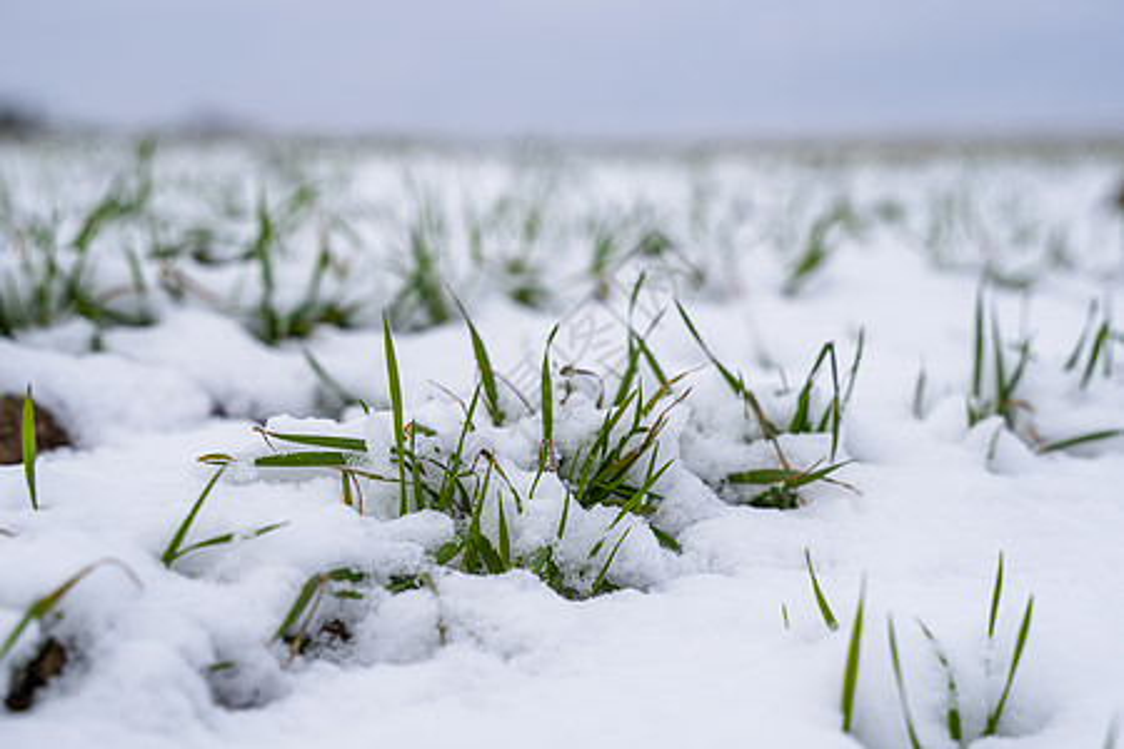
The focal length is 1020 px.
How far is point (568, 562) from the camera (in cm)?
39.9
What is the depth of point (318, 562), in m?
0.369
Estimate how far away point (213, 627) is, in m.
0.337
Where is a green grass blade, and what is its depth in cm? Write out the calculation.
Location: (395, 410)
Endpoints: (383, 310), (405, 513)
Span in pixels = √((405 - 383)² + (513 - 310)²) = 204 px
Real span ≈ 8.0 cm
Depth = focal length · real span / span in pixels = 1020 · 8.0 / 204 = 40.0 cm
